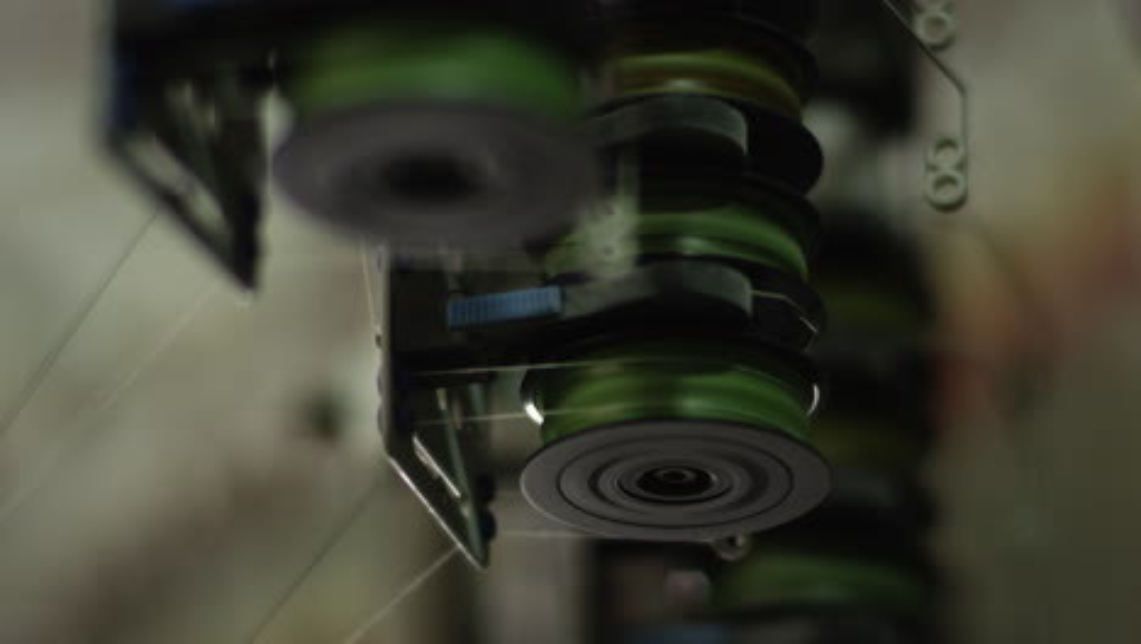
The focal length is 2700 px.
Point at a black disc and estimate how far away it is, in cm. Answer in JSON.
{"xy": [440, 174], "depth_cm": 58.0}
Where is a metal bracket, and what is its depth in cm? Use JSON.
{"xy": [430, 445], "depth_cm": 69.4}
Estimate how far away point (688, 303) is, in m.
0.647
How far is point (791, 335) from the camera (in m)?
0.685
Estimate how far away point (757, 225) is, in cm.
66.2
